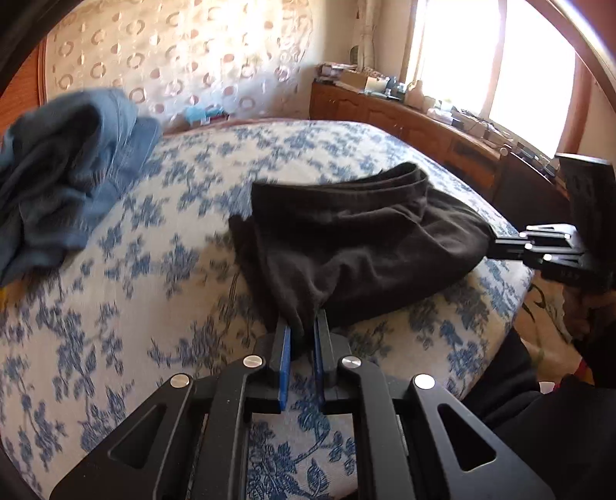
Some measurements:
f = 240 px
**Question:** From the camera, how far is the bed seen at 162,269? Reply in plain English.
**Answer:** Relative to the camera, the bed seen at 162,269 sits at a depth of 14.8 centimeters.

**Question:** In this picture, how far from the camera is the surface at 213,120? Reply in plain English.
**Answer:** The surface at 213,120 has a depth from the camera of 150.4 centimeters.

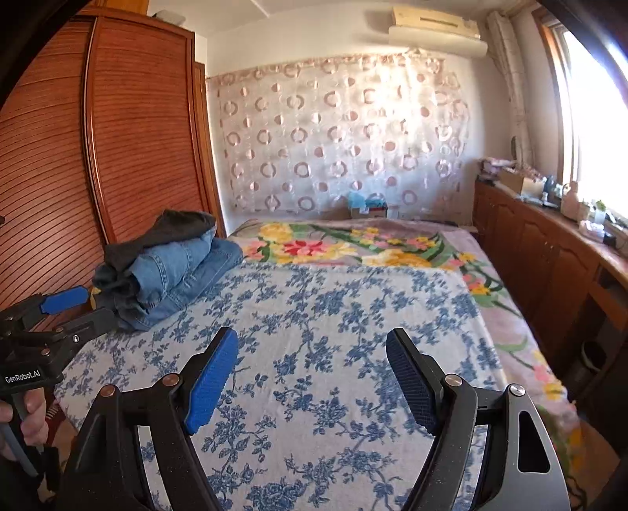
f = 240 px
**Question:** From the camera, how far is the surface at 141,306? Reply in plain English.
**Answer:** Relative to the camera, the surface at 141,306 sits at a depth of 29.0 centimeters.

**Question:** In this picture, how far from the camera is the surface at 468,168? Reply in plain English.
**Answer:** The surface at 468,168 has a depth from the camera of 163.0 centimeters.

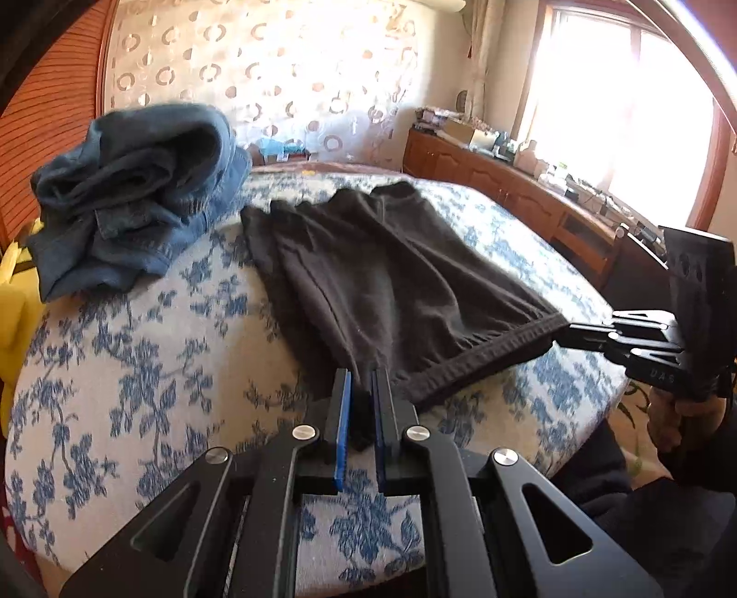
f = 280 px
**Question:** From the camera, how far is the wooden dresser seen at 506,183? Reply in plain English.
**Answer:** Relative to the camera, the wooden dresser seen at 506,183 sits at a depth of 133.2 centimeters.

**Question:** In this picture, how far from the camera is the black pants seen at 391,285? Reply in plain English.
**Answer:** The black pants seen at 391,285 has a depth from the camera of 21.0 centimeters.

